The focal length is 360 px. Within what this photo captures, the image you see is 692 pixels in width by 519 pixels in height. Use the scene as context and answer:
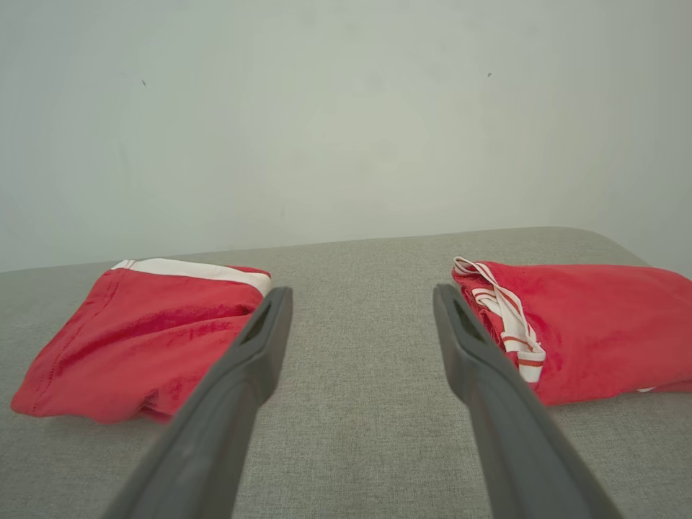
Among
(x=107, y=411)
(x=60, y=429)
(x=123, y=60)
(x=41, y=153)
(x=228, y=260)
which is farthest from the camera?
(x=41, y=153)

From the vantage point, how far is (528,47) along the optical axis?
56.2cm

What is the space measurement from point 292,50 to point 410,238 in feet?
1.192

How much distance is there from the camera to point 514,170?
63.6 centimetres

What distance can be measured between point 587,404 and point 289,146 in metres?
0.589

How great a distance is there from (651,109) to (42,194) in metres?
1.131

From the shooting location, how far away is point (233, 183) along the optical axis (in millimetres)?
688

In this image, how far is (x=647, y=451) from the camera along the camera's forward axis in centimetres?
18.3

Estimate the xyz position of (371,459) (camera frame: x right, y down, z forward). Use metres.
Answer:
(0.015, 0.123, 0.206)

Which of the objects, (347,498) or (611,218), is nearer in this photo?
(347,498)

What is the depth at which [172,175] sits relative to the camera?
0.691 m

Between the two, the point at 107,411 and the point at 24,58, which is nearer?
the point at 107,411

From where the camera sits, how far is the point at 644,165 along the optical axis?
2.006 ft

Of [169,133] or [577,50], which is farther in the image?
[169,133]

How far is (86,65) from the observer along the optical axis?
2.065 feet

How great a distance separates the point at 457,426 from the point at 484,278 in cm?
14.4

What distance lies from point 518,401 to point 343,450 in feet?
0.583

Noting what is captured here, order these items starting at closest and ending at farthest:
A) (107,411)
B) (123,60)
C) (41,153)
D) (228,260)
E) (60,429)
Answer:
(107,411)
(60,429)
(228,260)
(123,60)
(41,153)

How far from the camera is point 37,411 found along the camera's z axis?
0.755ft

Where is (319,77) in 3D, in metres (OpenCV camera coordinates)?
(-0.042, -0.298, 0.607)

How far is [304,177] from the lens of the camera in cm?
67.2

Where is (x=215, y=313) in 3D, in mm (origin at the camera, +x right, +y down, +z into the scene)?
(-105, 44, 290)

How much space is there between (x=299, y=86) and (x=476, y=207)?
380 mm
